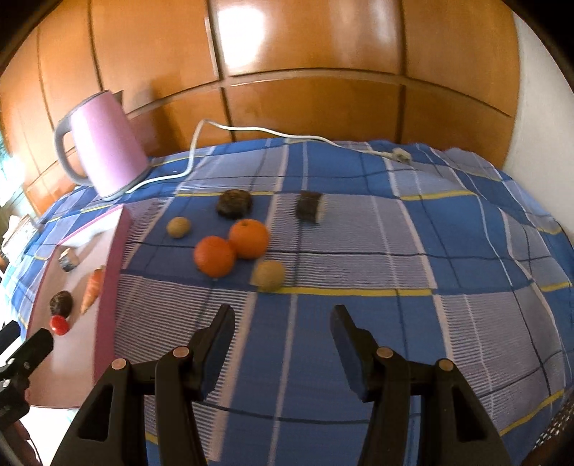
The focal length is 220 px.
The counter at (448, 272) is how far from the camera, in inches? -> approximately 7.2 in
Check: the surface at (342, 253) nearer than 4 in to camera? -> nope
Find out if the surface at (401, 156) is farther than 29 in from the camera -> nope
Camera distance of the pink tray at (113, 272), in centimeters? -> approximately 19.8 cm
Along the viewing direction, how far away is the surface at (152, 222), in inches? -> approximately 11.1 in
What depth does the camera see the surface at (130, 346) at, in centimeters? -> approximately 15.4 cm
